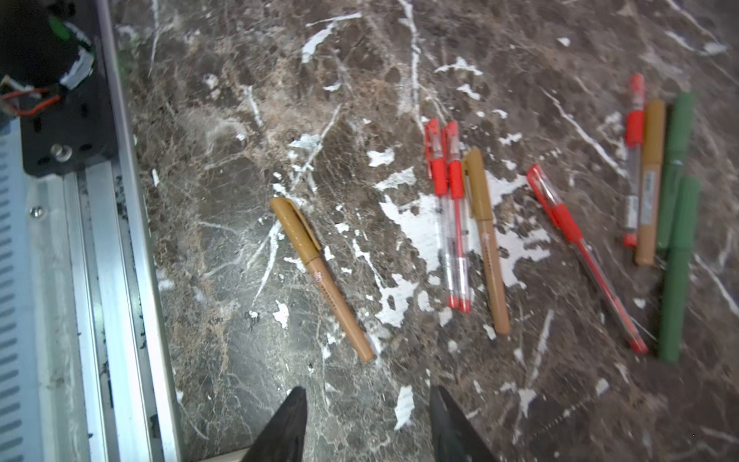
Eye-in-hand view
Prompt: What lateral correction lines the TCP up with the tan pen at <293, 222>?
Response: Left 6.4 centimetres.

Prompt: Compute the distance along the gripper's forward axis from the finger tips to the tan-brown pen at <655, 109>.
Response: About 18.4 centimetres.

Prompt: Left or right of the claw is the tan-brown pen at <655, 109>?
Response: Right.

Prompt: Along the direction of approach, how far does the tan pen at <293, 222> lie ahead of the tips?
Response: About 12.6 centimetres.

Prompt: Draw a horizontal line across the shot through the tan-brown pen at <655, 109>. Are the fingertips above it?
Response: No.

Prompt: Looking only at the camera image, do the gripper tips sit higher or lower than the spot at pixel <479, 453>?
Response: Higher.

